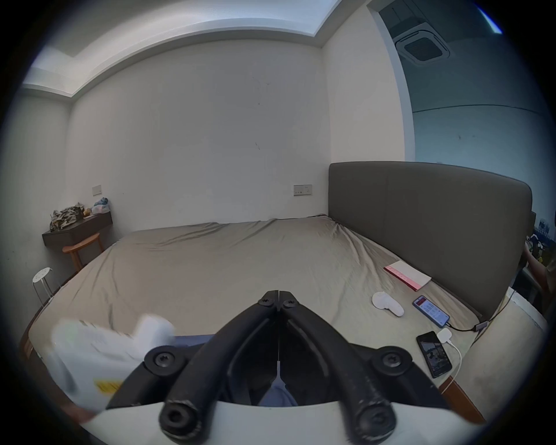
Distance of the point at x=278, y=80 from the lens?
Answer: 44.6 inches
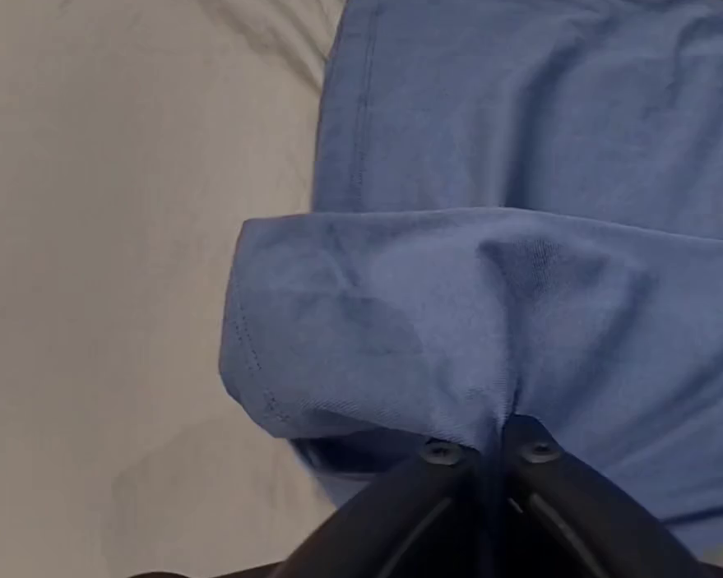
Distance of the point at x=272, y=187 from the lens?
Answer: 8.6 inches
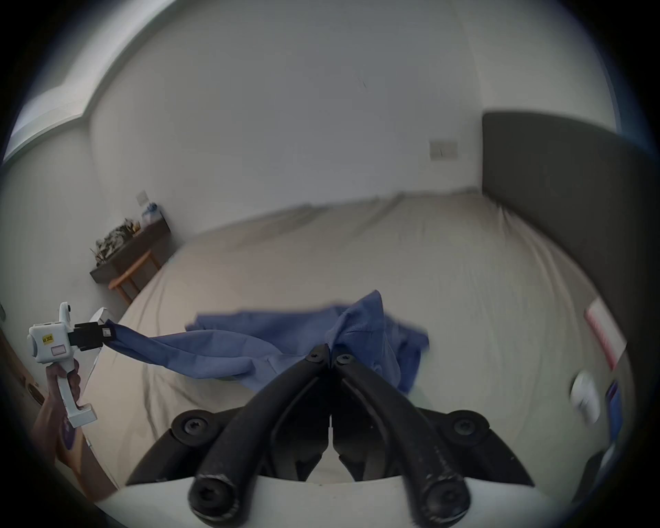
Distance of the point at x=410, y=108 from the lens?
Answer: 28.7 inches
